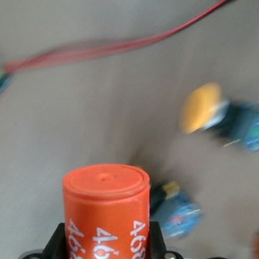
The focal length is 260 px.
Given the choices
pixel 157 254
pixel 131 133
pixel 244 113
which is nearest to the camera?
pixel 157 254

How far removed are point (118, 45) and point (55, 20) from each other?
0.176 feet

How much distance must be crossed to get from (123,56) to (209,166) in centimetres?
13.4

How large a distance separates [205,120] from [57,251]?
5.68 inches

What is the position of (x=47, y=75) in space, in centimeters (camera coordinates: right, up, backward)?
(-6.9, 4.5, -21.5)

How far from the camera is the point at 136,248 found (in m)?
0.12

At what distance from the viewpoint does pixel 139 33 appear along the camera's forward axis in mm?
214

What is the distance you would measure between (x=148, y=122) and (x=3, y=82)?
0.418ft

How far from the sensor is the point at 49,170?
9.31 inches

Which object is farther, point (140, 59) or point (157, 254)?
point (140, 59)

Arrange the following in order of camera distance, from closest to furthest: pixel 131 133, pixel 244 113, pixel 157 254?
pixel 157 254, pixel 244 113, pixel 131 133

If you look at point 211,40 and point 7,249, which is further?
point 7,249

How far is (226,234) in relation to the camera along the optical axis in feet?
0.90

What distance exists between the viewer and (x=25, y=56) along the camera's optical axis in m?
0.21

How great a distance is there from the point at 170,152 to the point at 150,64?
8.4cm

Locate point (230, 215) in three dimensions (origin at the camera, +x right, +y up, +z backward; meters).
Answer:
(0.107, -0.092, -0.269)

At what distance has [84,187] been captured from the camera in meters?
0.12

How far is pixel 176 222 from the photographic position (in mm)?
230

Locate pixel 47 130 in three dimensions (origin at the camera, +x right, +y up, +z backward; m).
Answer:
(-0.073, -0.001, -0.227)

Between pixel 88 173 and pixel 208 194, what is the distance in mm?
166

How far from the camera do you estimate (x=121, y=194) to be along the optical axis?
0.12 meters

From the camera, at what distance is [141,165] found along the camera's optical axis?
24.5cm

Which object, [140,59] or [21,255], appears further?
[21,255]
